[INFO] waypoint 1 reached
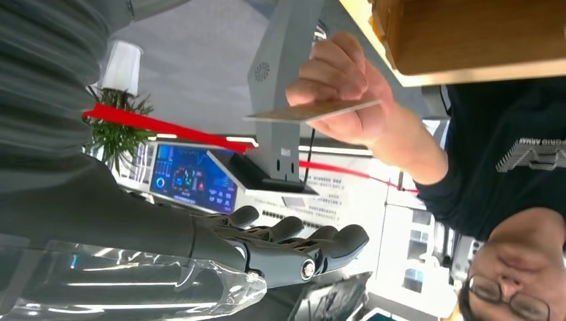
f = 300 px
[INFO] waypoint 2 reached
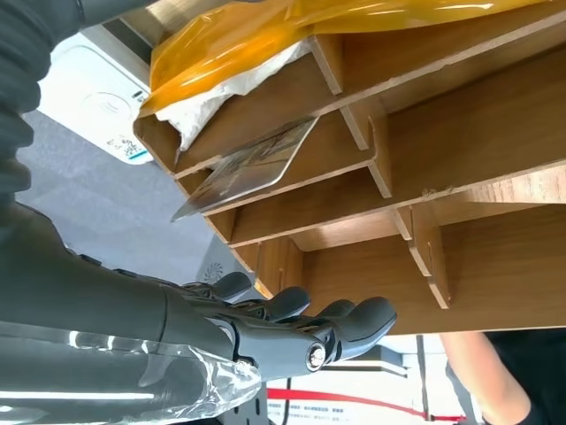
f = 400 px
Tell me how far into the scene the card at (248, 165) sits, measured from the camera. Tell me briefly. Approximately 0.15 m.
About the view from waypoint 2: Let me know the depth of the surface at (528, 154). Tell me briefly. 0.15 m or so.
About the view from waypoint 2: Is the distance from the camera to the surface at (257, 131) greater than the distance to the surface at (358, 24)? yes
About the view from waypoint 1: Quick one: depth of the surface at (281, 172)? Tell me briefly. About 1.38 m.
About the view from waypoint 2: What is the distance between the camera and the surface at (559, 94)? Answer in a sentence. The depth is 0.15 m.
